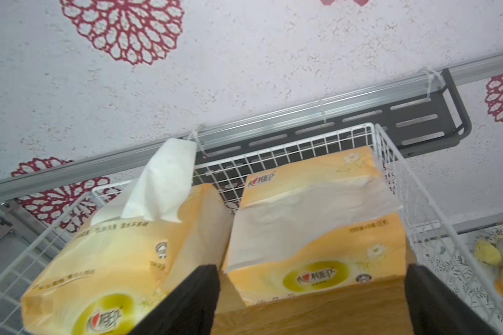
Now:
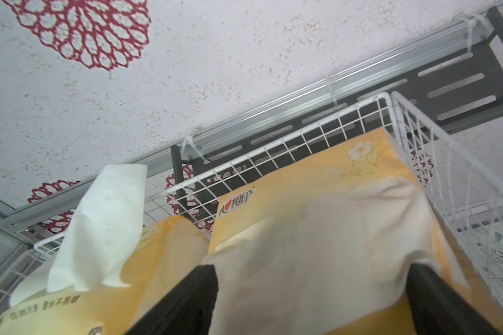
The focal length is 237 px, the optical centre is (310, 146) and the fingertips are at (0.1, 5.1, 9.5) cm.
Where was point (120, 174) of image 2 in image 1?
[179, 146]
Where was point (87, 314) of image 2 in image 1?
[155, 234]
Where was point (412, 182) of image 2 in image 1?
[383, 181]
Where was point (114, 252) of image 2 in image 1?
[169, 199]
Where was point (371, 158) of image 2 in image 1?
[358, 163]
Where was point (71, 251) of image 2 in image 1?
[143, 191]
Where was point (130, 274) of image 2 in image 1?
[182, 214]
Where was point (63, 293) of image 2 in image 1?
[136, 219]
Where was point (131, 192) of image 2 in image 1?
[185, 159]
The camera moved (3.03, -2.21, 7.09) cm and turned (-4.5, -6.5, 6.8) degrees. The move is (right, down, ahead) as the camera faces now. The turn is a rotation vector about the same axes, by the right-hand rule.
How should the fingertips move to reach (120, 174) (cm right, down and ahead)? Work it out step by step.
Same point in image 1: (179, 146)
Lens distortion: small
With the camera's turn undone = (179, 146) rotated by (4.5, 6.5, -6.8) degrees = (212, 141)
Shift in x = 212 - 120 = 92 px
Pixels from centre = 212 - 310 = -98 px
Depth = (focal length · move right - pixels from centre · move ahead) / shift = (237 · 3.03 - (-98) · 7.09) / 92 = (718.11 - (-694.82)) / 92 = 1412.93 / 92 = 15.4 cm
Right of the camera = (x - centre x) · depth / focal length = (120 - 310) · 15.4 / 237 = -12.3 cm
Down from the camera = (y - centre y) · depth / focal length = (174 - 146) · 15.4 / 237 = 1.8 cm
Offset = (right, down, depth) - fingertips = (-12.3, 1.8, 15.4) - (0.1, 5.1, 9.5) = (-12.4, -3.3, 5.9) cm
Would the fingertips close on that exact spot? no
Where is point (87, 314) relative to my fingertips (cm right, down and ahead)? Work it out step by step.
Same point in image 1: (155, 234)
Lens distortion: small
With the camera's turn undone = (155, 234) rotated by (4.5, 6.5, -6.8) degrees = (203, 223)
Shift in x = 203 - 87 = 116 px
Pixels from centre = 203 - 310 = -107 px
Depth = (focal length · move right - pixels from centre · move ahead) / shift = (237 · 3.03 - (-107) · 7.09) / 116 = (718.11 - (-758.63)) / 116 = 1476.74 / 116 = 12.7 cm
Right of the camera ≈ -12.0 cm
Down from the camera ≈ 8.4 cm
Offset = (right, down, depth) - fingertips = (-12.0, 8.4, 12.7) - (0.1, 5.1, 9.5) = (-12.1, 3.3, 3.2) cm
Would the fingertips close on that exact spot? no
